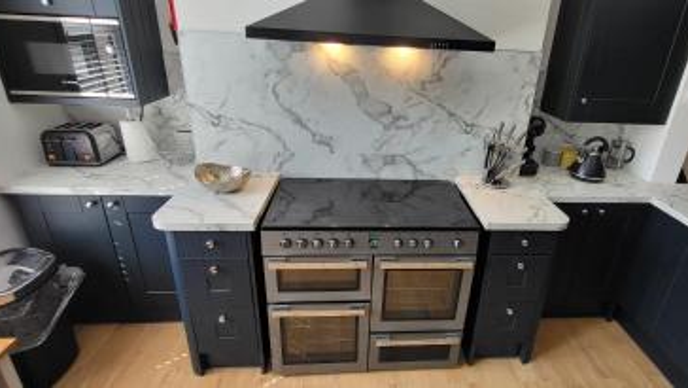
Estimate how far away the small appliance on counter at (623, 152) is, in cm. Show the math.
Endpoints: (619, 136), (619, 169)
True size ≈ 21.6 cm
Apparent size = 169 − 136 = 33 px
Focal length ≈ 380 px
Distance from the camera = focal length × true size ÷ apparent size = 380 × 21.6 ÷ 33 = 248.7 cm
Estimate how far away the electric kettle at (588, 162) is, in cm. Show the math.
Endpoints: (593, 136), (593, 183)
True size ≈ 27.8 cm
Apparent size = 183 − 136 = 47 px
Distance from the camera = focal length × true size ÷ apparent size = 380 × 27.8 ÷ 47 = 224.8 cm
